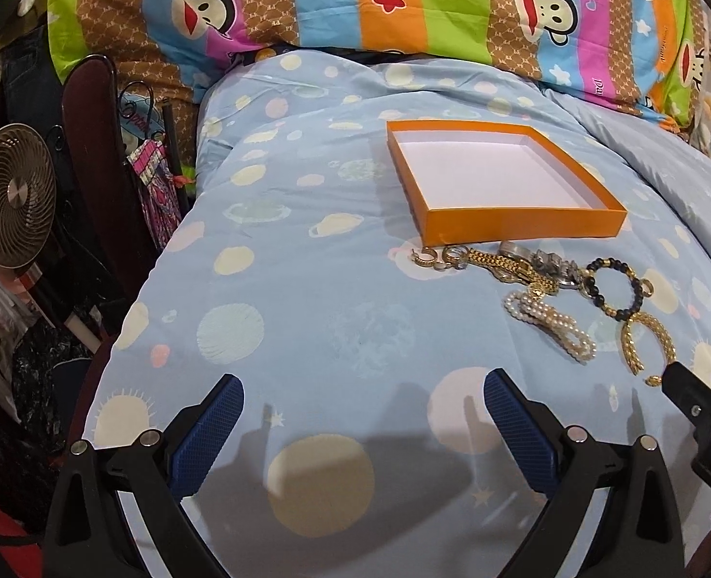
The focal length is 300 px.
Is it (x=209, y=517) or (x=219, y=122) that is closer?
(x=209, y=517)

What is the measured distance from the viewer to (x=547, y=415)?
0.240 feet

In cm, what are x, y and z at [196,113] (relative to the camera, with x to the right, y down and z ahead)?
(-37.1, -40.6, 53.3)

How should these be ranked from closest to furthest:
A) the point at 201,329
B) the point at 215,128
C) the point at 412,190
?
1. the point at 201,329
2. the point at 412,190
3. the point at 215,128

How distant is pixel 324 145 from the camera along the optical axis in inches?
13.83

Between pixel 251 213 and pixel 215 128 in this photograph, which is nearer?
pixel 251 213

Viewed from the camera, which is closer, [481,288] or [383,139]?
[481,288]

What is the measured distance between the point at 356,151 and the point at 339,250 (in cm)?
17.4

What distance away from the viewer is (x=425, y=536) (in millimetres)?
97

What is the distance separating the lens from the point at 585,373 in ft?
0.44

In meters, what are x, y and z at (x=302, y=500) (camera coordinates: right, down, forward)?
(-0.026, 0.100, 0.114)

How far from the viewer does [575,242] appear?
20.2 centimetres

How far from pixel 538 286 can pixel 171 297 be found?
26.8cm

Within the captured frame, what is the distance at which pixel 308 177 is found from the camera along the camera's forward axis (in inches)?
11.84

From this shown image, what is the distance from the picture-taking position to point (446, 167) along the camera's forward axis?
29.3 centimetres

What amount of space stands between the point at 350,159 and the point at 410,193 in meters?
0.11

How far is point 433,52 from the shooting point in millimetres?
458

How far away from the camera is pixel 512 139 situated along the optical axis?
33.0 cm

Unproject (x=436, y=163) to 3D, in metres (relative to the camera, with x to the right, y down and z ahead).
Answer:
(0.090, -0.139, 0.302)

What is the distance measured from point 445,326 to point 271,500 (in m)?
0.14

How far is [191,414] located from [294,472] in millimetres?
69

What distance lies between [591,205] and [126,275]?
0.78 m

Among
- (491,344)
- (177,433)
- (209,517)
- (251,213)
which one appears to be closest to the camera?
(177,433)
